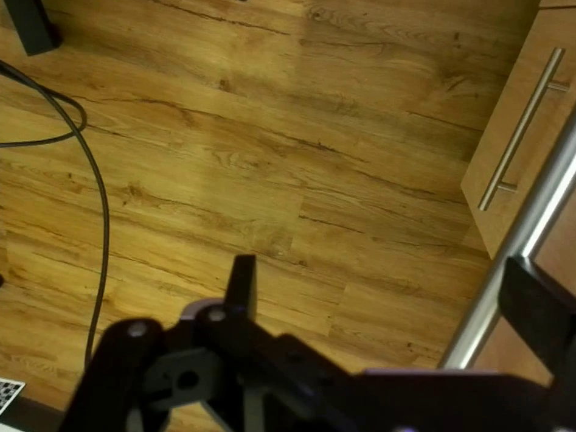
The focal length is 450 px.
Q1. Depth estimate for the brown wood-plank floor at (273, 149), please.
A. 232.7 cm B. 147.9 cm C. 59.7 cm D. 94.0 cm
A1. D.

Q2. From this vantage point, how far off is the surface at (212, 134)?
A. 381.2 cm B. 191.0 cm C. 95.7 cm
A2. C.

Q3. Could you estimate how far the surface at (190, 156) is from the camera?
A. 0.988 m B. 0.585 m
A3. A.

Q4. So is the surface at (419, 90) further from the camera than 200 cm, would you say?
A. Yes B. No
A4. B.

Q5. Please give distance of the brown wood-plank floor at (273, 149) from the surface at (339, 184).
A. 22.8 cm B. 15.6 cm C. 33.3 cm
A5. B.

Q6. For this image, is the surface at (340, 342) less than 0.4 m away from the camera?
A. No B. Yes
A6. A.

